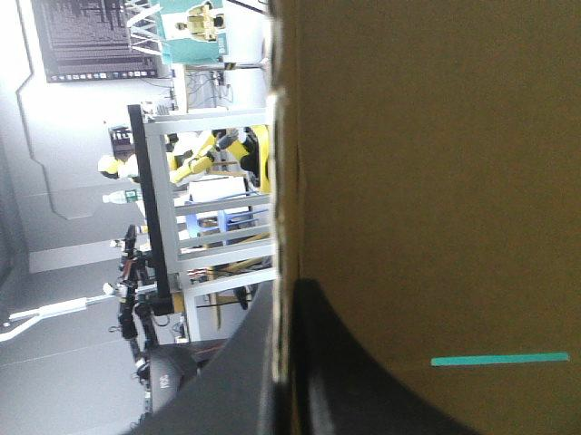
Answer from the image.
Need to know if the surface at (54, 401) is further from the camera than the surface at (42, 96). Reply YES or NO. NO
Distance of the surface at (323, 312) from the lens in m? approximately 0.10 meters
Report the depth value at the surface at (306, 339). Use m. approximately 0.09 meters
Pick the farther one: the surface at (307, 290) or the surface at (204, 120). the surface at (204, 120)
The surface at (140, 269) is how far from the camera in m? approximately 2.21 meters
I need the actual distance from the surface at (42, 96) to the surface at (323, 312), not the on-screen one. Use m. approximately 5.32 meters
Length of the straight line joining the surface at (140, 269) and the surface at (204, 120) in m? approximately 0.86 meters
